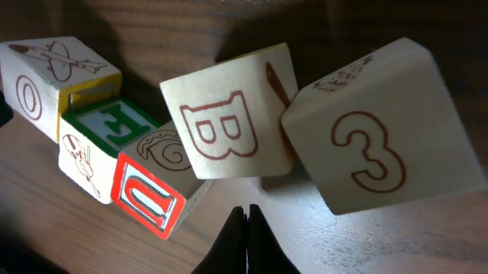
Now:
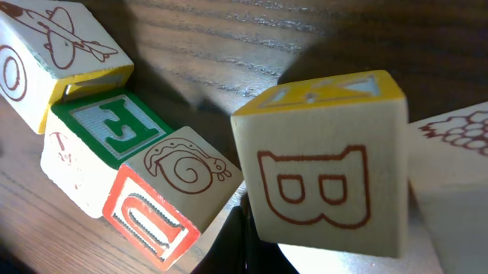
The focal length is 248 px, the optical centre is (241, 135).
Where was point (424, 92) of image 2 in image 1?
[318, 57]
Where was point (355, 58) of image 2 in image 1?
[266, 35]
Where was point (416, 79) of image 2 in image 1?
[311, 47]
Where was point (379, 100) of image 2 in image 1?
[242, 57]
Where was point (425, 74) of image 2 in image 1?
[316, 42]
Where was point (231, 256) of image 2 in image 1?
on the gripper
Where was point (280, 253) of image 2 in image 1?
on the gripper
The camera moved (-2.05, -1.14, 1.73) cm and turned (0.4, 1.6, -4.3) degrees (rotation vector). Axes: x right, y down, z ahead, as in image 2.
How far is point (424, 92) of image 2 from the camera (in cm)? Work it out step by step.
In image 1: (318, 57)
Lens distortion: small
Corrected for the turn = (318, 57) rotated by (-0.4, -1.6, 4.3) degrees = (316, 65)
Parallax in x = 316 - 424 = -108 px
Pixels from centre = 316 - 241 = 75 px
Depth = (focal length * move right - pixels from centre * move ahead) / parallax = (248 * (-2.05) - 75 * 1.73) / (-108) = (-508.4 - 129.75) / (-108) = -638.15 / (-108) = 5.9 cm
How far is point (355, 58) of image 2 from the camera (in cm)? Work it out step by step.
In image 1: (266, 35)
Lens distortion: small
Corrected for the turn = (266, 35) rotated by (-0.4, -1.6, 4.3) degrees = (266, 39)
Parallax in x = 266 - 355 = -89 px
Pixels from centre = 266 - 241 = 25 px
Depth = (focal length * move right - pixels from centre * move ahead) / parallax = (248 * (-2.05) - 25 * 1.73) / (-89) = (-508.4 - 43.25) / (-89) = -551.65 / (-89) = 6.2 cm
